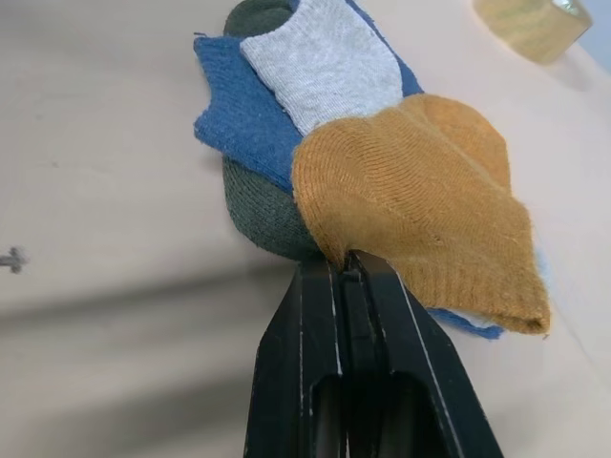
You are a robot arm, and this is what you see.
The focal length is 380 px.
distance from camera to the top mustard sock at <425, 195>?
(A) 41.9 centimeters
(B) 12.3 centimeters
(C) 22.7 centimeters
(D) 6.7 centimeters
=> B
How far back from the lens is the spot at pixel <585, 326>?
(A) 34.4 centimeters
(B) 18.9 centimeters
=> B
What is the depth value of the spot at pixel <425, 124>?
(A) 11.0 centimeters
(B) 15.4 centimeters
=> B
